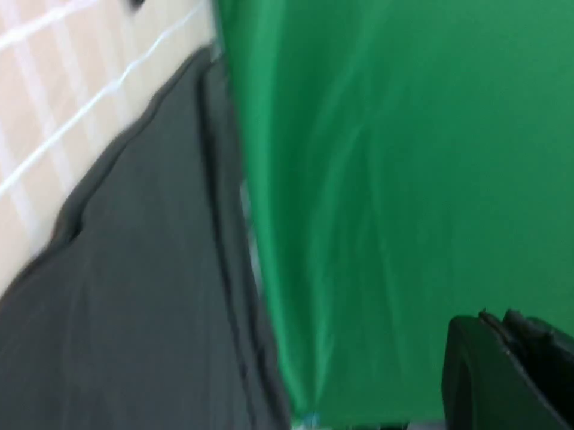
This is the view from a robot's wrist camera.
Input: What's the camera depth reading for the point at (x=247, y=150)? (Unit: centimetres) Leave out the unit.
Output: 51.0
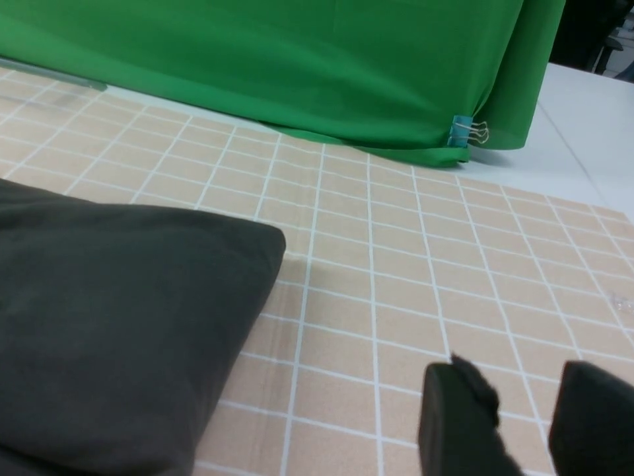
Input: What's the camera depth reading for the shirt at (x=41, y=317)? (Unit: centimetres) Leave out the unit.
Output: 30.1
